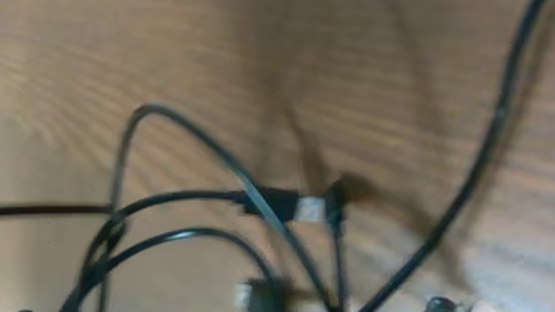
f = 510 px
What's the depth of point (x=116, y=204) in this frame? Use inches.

~14.9 in

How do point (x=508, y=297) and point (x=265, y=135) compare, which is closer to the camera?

point (x=508, y=297)

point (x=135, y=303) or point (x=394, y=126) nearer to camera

point (x=394, y=126)

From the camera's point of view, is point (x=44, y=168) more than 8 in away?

yep

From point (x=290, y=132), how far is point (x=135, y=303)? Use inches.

~7.1 in

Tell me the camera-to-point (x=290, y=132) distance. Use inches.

~10.7 in

